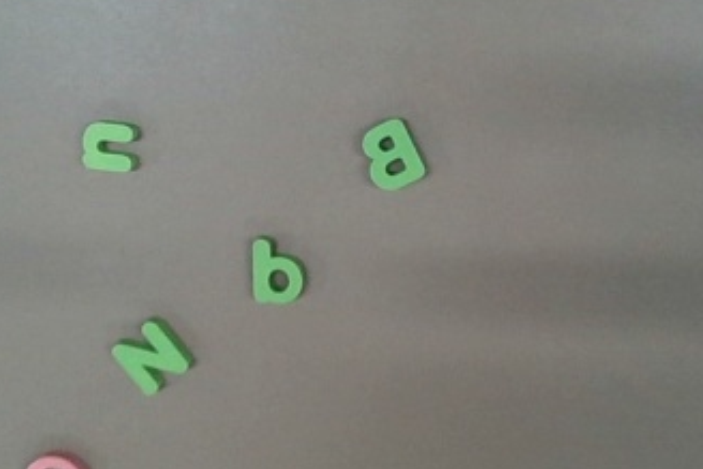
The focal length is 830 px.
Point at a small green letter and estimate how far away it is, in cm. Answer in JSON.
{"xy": [391, 148], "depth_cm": 40.0}
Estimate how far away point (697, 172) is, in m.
0.398
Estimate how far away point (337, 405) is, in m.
0.432
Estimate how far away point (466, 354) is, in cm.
42.3
